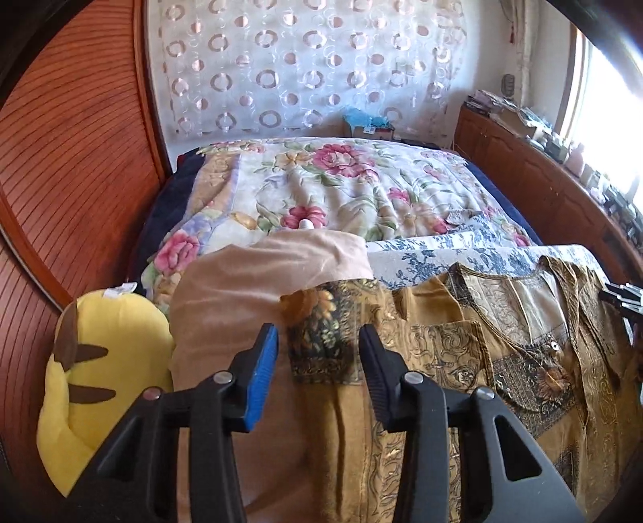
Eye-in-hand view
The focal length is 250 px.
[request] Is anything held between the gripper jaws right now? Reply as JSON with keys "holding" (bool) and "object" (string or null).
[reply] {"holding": false, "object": null}
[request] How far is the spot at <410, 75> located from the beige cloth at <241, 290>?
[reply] 76.9 inches
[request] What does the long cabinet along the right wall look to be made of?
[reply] Brown wood
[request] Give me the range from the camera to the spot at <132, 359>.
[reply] 9.3 inches
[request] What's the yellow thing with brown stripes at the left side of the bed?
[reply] A plush toy or cushion
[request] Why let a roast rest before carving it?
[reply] Resting lets the juices settle back into the meat so fewer run out when it's cut.
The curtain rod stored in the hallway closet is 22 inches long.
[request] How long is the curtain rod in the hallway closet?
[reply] 22 inches
